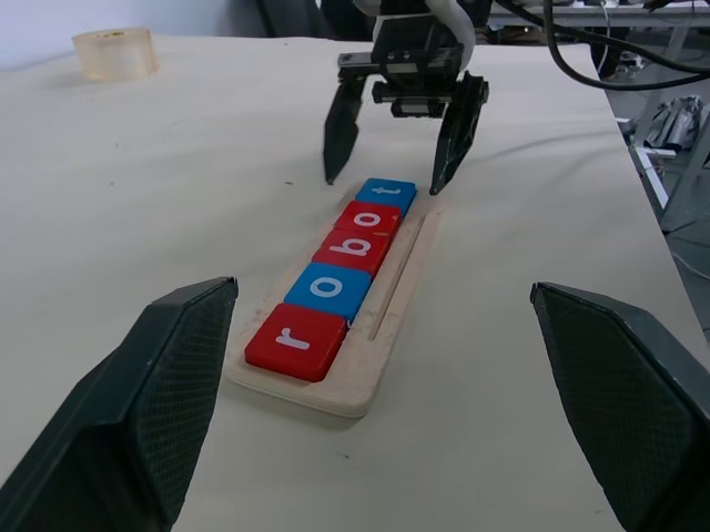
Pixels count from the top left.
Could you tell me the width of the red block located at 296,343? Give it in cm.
3.4 centimeters
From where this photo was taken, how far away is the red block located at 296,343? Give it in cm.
17.3 centimeters
